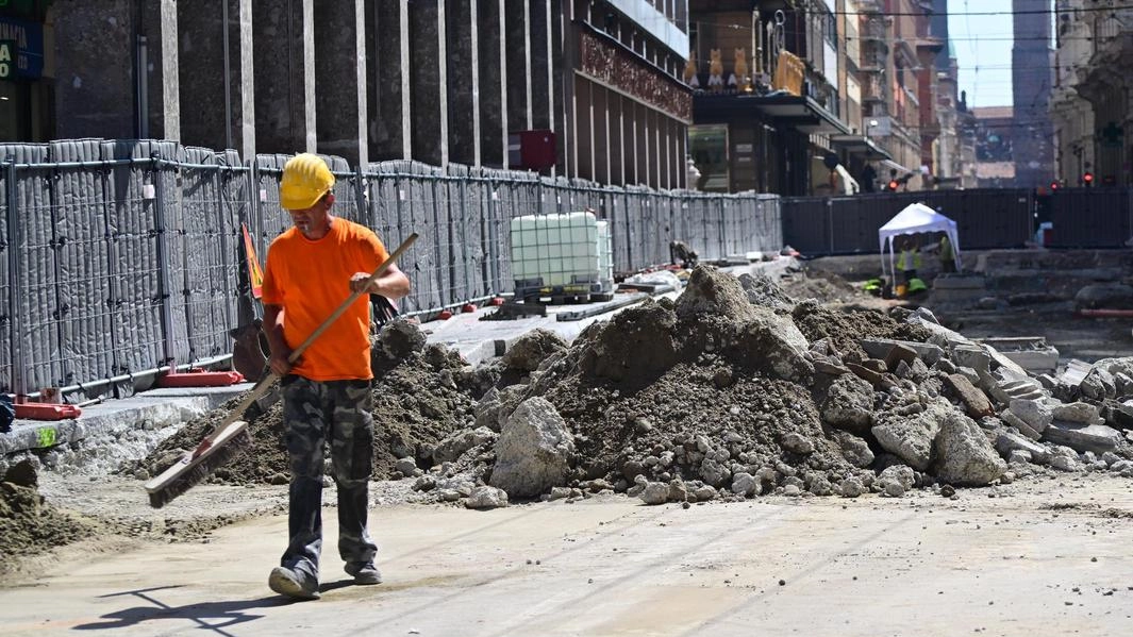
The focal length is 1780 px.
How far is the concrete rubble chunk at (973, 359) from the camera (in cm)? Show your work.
Edge pixels: (950, 352), (990, 368)
Actual size: about 34.1 cm
Size in the image = sqrt((990 - 950)^2 + (368 - 352)^2) = 43 px
Depth = focal length * actual size / size in the image = 1780 * 34.1 / 43 = 1411.6 cm
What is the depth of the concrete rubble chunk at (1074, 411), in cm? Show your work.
Edge pixels: (1052, 414), (1102, 418)
Actual size: about 37.4 cm
Size in the image = sqrt((1102 - 1052)^2 + (418 - 414)^2) = 50 px
Depth = focal length * actual size / size in the image = 1780 * 37.4 / 50 = 1331.4 cm
